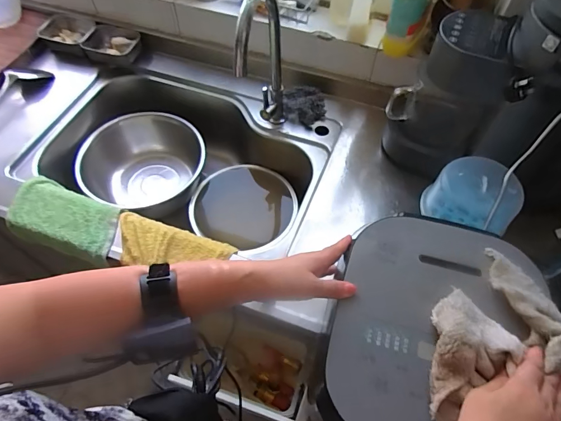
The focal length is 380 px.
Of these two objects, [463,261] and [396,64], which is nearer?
[463,261]

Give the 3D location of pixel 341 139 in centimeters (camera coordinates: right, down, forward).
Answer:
(14.1, -16.0, 88.9)

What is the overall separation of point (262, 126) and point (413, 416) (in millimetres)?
716

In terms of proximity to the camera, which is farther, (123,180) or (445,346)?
(123,180)

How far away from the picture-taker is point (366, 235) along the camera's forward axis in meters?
0.488

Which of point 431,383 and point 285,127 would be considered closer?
point 431,383

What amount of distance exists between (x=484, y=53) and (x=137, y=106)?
81.4 centimetres

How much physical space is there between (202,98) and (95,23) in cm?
34.7

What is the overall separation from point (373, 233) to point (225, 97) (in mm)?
650

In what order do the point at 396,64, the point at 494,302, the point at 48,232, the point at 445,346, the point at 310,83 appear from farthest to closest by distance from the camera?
the point at 310,83 → the point at 396,64 → the point at 48,232 → the point at 494,302 → the point at 445,346

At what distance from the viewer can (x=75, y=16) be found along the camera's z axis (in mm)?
1061

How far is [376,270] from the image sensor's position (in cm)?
45.8

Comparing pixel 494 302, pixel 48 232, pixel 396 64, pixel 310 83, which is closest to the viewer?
pixel 494 302

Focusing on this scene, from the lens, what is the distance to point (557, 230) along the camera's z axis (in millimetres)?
739

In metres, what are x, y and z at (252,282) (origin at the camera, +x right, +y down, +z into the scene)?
(-0.030, 0.079, 0.410)

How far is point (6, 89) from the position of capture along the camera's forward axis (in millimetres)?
948

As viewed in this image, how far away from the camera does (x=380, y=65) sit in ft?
2.896

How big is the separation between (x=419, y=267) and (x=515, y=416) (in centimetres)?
18.6

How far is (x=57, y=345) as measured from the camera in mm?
340

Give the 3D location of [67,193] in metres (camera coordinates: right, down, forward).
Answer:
(-0.443, -0.033, 0.803)

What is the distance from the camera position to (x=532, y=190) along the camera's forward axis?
0.669 meters

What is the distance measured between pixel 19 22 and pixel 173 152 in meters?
0.522

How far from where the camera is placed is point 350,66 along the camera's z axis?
91.0 centimetres
